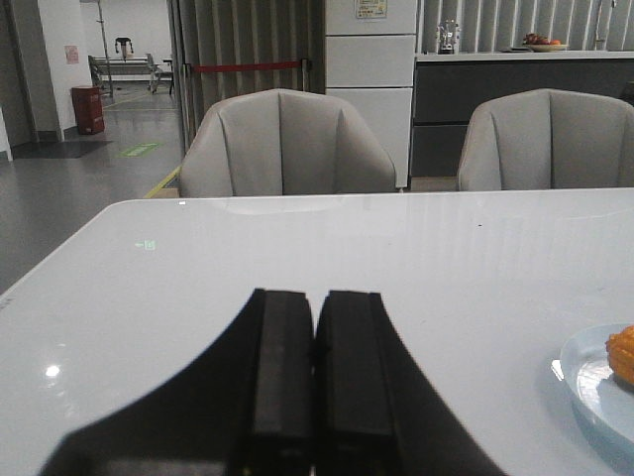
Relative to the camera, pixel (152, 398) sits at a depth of 0.07 meters.
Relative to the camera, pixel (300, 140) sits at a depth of 1.15 meters.
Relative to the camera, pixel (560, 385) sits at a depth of 0.40 meters.
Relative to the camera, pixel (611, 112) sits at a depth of 1.05 meters.
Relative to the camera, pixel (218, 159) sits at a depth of 1.08 meters.
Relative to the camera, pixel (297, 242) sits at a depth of 0.70 meters.
